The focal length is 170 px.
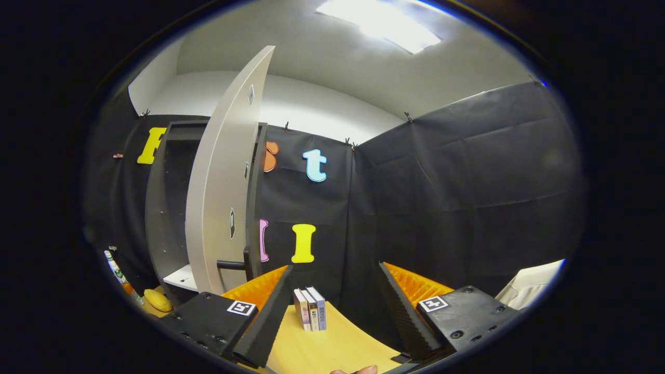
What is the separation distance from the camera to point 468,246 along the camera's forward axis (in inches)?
16.44

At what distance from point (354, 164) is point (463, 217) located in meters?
0.813

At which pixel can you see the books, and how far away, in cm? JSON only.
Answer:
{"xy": [311, 309], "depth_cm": 42.4}

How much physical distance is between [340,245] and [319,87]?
1.706 m

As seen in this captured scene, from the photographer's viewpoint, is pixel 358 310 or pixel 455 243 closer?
pixel 455 243

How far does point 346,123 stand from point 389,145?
760mm

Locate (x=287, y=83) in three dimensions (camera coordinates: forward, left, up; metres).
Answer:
(1.273, 0.452, 1.203)

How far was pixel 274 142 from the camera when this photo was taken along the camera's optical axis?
918 mm

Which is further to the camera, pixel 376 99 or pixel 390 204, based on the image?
pixel 376 99

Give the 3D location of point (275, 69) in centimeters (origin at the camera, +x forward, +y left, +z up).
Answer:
(121.9, 60.8, 145.1)

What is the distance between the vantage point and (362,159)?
1.070 metres

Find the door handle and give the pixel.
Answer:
[236,264]

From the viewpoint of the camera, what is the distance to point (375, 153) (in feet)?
3.182

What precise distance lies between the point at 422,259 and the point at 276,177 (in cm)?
85.8

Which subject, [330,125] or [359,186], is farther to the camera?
[330,125]

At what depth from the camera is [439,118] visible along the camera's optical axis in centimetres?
60.8

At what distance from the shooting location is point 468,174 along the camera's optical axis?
0.478 meters

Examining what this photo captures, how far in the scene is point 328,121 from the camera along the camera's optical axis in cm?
137.4

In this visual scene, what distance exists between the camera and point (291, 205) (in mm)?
898
